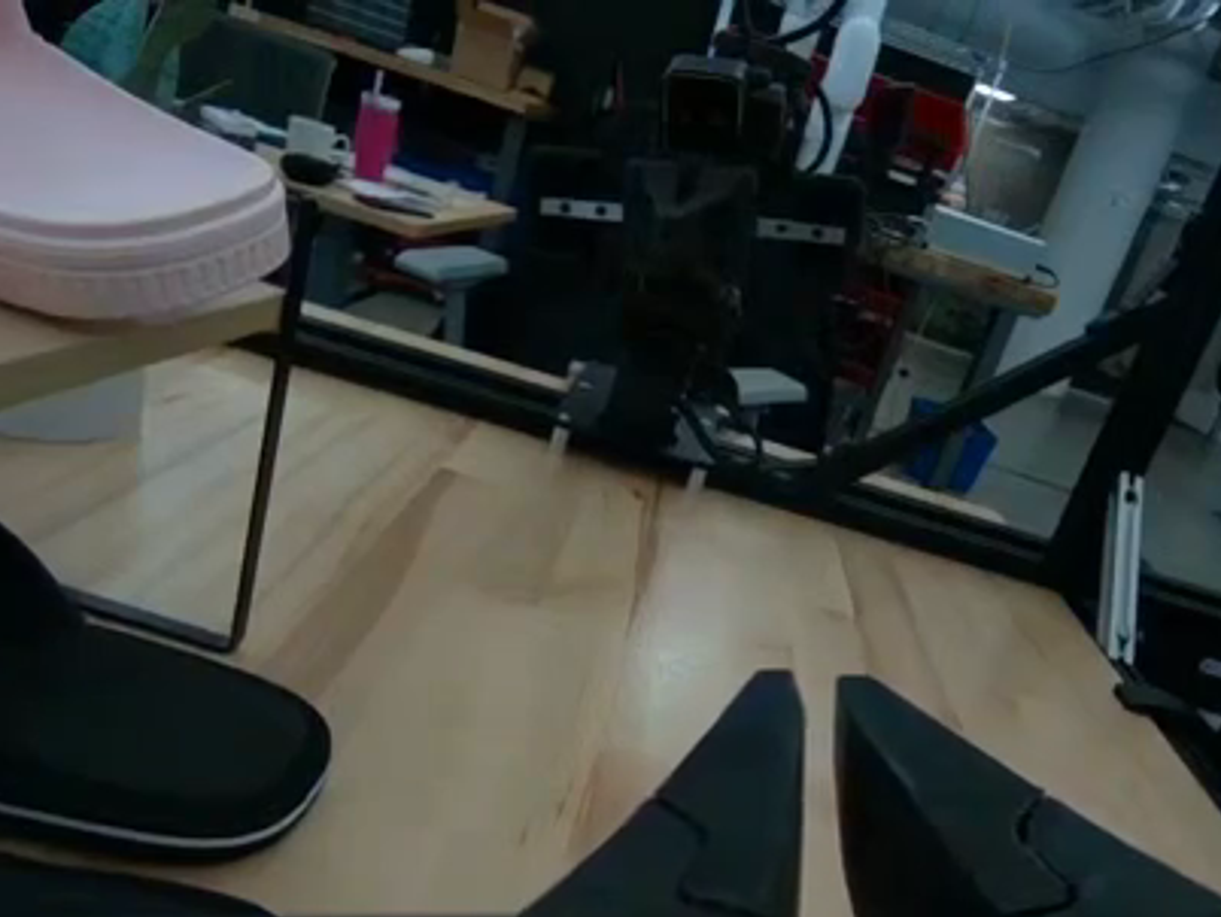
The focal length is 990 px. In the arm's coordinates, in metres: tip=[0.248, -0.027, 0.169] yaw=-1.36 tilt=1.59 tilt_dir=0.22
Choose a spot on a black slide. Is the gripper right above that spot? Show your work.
Black slide: pixel (101, 742)
Spot straight below the gripper: below the picture
Gap right in the picture ≈ -0.161 m
Gap up in the picture ≈ 0.166 m
Picture right, in the arm's axes = (cos(yaw), sin(yaw)) = (cos(-1.36), sin(-1.36)) = (0.209, -0.978)
Picture up, in the arm's axes = (-sin(yaw), cos(yaw)) = (0.978, 0.209)
Move = gap right × picture right + gap up × picture up = -0.161 × (0.209, -0.978) + 0.166 × (0.978, 0.209) = (0.129, 0.192) m
Target = tip + move = (0.248, -0.027) + (0.129, 0.192) = (0.377, 0.165) m
Length of the move = √(0.129² + 0.192²) = 0.231 m
Lined up (within 0.02 m)? 0.231 ≥ 0.02, so no
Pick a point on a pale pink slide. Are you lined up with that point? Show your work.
Pale pink slide: pixel (74, 207)
Spot straight below the gripper: below the picture
Gap right in the picture ≈ -0.181 m
Gap up in the picture ≈ 0.156 m
Picture right, in the arm's axes = (cos(yaw), sin(yaw)) = (cos(-1.36), sin(-1.36)) = (0.209, -0.978)
Picture up, in the arm's axes = (-sin(yaw), cos(yaw)) = (0.978, 0.209)
Move = gap right × picture right + gap up × picture up = -0.181 × (0.209, -0.978) + 0.156 × (0.978, 0.209) = (0.115, 0.210) m
Target = tip + move = (0.248, -0.027) + (0.115, 0.210) = (0.363, 0.183) m
Length of the move = √(0.115² + 0.210²) = 0.239 m
Lined up (within 0.02 m)? 0.239 ≥ 0.02, so no
